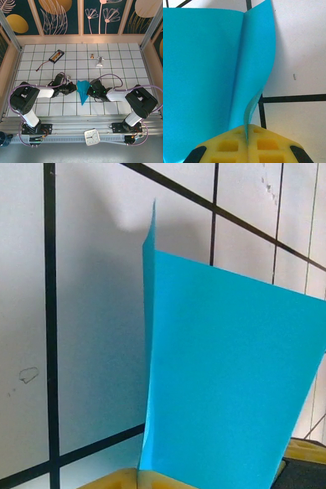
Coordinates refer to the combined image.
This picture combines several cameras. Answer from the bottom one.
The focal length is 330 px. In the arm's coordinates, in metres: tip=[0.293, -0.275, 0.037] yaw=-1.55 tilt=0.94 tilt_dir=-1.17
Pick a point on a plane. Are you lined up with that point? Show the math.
Plane: pixel (231, 389)
Going straight down, the gripper lands at: (69, 460)
Offset right in the picture ≈ 0.034 m
Offset up in the picture ≈ 0.024 m
Picture right, in the arm's axes = (cos(yaw), sin(yaw)) = (cos(-1.55), sin(-1.55)) = (0.021, -1.000)
Picture up, in the arm's axes = (-sin(yaw), cos(yaw)) = (1.000, 0.021)
Move = offset right · picture right + offset up · picture up = 0.034 · (0.021, -1.000) + 0.024 · (1.000, 0.021) = (0.025, -0.033) m
New position = tip + move = (0.293, -0.275) + (0.025, -0.033) = (0.318, -0.308) m
Distance to move = √(0.025² + (-0.033)²) = 0.041 m
Lined up (within 0.02 m)? 0.041 ≥ 0.02, so no
